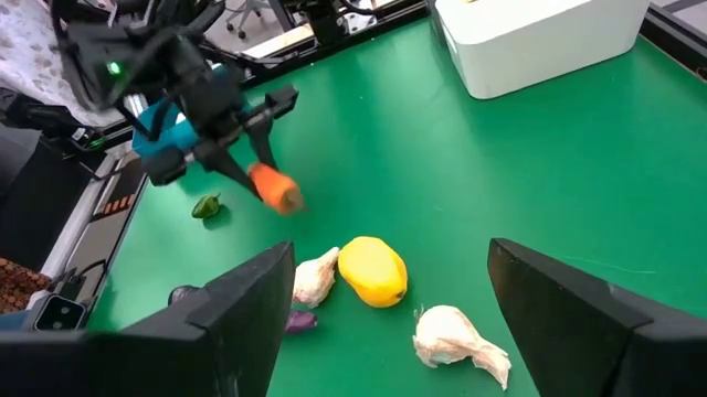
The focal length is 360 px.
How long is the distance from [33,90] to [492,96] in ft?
9.66

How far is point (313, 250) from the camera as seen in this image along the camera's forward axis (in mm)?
385

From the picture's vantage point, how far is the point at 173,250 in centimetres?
47.3

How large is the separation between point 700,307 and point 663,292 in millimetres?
19

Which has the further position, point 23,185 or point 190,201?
point 23,185

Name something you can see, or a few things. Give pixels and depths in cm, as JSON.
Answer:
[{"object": "lemon", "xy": [371, 271], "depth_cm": 29.1}, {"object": "carrot", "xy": [276, 190], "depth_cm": 37.2}]

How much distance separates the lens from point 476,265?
1.010 ft

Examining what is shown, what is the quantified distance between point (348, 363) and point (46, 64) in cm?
312.4

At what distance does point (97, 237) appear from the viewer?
7.159ft

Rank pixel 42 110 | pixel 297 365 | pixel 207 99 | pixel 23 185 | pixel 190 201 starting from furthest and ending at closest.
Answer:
1. pixel 23 185
2. pixel 42 110
3. pixel 190 201
4. pixel 207 99
5. pixel 297 365

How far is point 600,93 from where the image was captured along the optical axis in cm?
37.2

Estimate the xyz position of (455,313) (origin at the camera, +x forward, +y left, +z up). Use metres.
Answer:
(0.256, -0.074, -0.084)

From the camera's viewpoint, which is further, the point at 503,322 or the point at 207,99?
the point at 207,99

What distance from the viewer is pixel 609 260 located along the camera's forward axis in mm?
271

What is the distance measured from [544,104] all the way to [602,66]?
0.08m

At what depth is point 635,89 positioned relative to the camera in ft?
1.18

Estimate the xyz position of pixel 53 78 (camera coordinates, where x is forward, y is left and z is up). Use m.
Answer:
(2.425, 2.040, 0.804)

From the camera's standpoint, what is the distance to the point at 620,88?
0.37 metres
